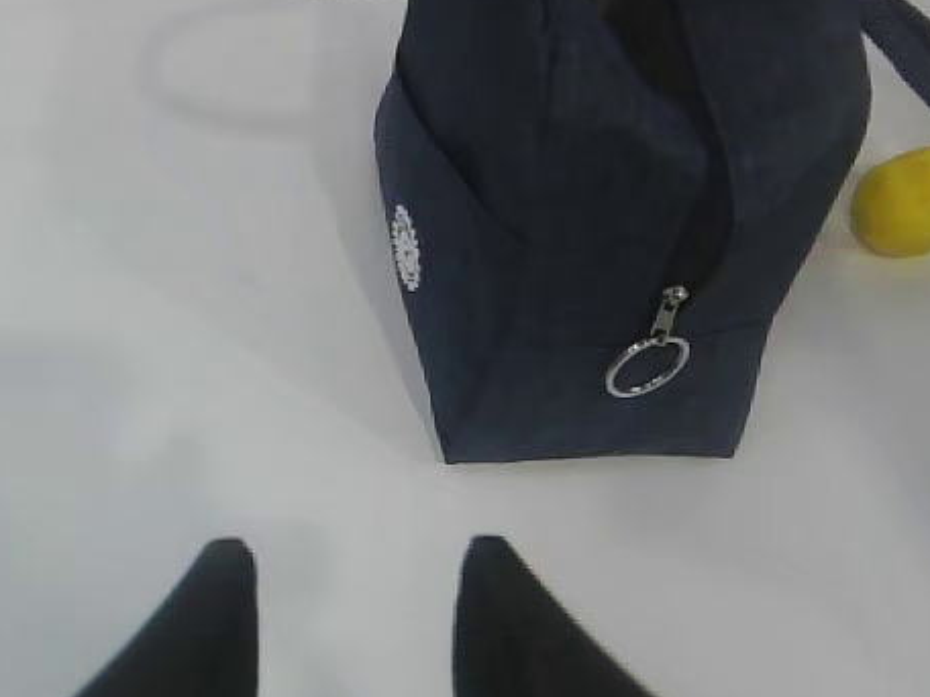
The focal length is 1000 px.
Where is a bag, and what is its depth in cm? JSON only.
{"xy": [625, 113], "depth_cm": 30.1}
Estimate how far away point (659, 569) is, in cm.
39.6
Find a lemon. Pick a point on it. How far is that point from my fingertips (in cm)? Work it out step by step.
Where the fingertips would meet: at (355, 609), depth: about 12.0 cm
Lemon: at (918, 200), depth: about 47.2 cm
Ahead = object depth - fingertip depth = 47.2 - 12.0 = 35.2 cm
Right of the fingertips: about 26.9 cm
Down from the fingertips: about -9.9 cm
Distance = sqrt(ahead^2 + right^2 + down^2) = sqrt(35.2^2 + 26.9^2 + (-9.9)^2) = 45.4 cm
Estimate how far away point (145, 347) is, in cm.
45.1
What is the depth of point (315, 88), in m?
0.554
